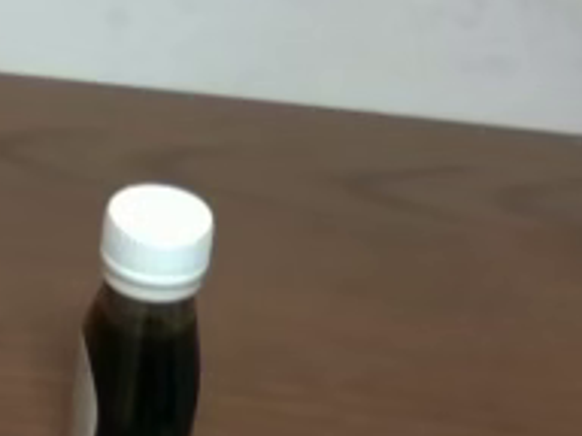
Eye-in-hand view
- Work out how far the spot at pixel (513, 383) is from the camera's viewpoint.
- approximately 42.4 centimeters
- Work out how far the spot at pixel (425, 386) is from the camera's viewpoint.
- approximately 41.2 centimeters
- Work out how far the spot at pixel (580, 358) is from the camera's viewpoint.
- approximately 45.0 centimeters
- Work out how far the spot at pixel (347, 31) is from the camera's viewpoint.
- approximately 62.0 centimeters
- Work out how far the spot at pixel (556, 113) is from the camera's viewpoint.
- approximately 67.0 centimeters
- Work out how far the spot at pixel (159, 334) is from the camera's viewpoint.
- approximately 26.9 centimeters
